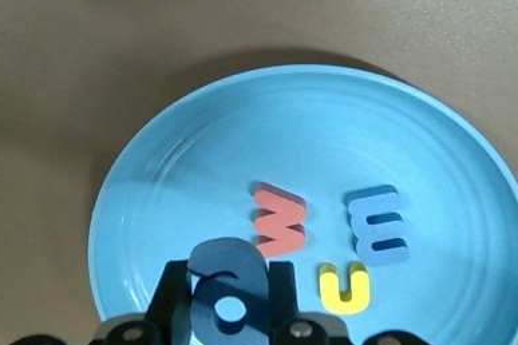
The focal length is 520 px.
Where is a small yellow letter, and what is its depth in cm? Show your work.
Position in the image: (351, 302)
Opposite edges: (320, 288), (368, 288)
Span in pixels = 368 - 320 = 48 px
Real span ≈ 2.2 cm
Distance from the camera = focal length × real span / span in pixels = 520 × 2.2 / 48 = 23.8 cm
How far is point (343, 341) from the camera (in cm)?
12.0
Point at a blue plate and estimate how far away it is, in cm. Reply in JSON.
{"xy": [321, 133], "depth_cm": 22.9}
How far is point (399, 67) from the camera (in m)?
0.22
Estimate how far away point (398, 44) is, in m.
0.22
